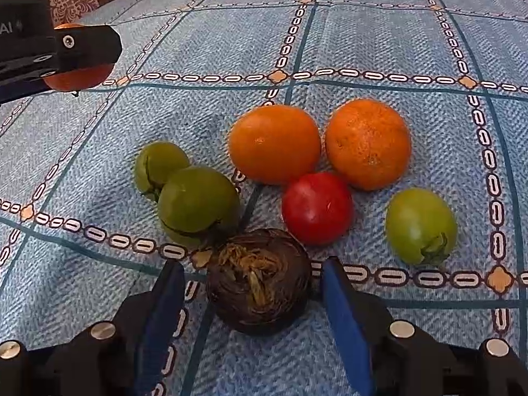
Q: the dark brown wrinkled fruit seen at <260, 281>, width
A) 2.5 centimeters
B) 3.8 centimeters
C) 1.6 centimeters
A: B
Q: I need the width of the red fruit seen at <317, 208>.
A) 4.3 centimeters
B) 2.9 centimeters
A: B
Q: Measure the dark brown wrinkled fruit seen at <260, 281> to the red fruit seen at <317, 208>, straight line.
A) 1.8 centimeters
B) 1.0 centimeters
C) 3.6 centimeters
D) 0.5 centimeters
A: C
